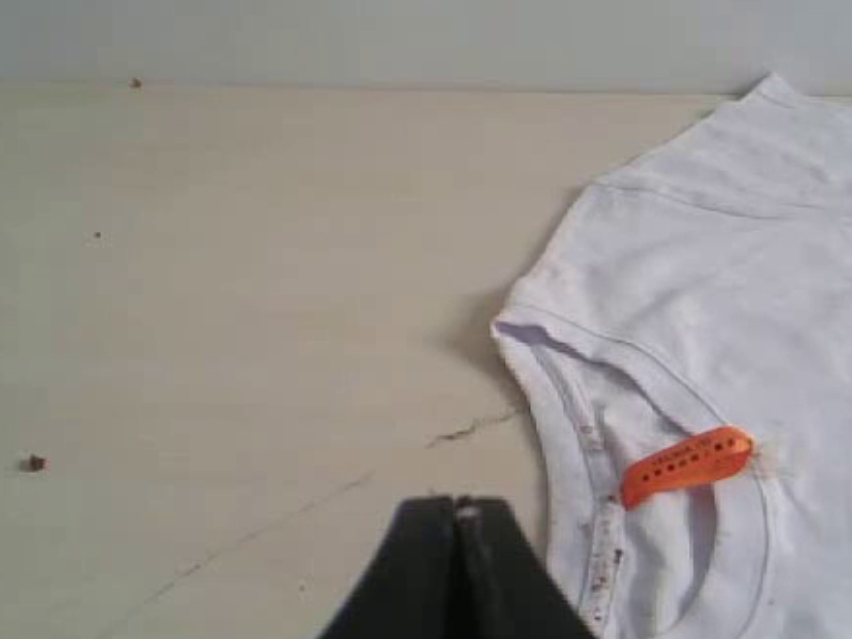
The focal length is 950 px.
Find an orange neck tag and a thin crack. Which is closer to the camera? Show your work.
Orange neck tag: at (686, 465), depth ≈ 34.9 cm
Thin crack: at (473, 425), depth ≈ 38.8 cm
Compare the depths: 34.9 < 38.8
Closer: orange neck tag
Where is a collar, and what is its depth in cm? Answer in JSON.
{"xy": [744, 570], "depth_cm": 32.8}
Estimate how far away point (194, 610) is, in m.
0.314
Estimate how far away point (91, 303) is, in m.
0.456
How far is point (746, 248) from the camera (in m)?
0.500
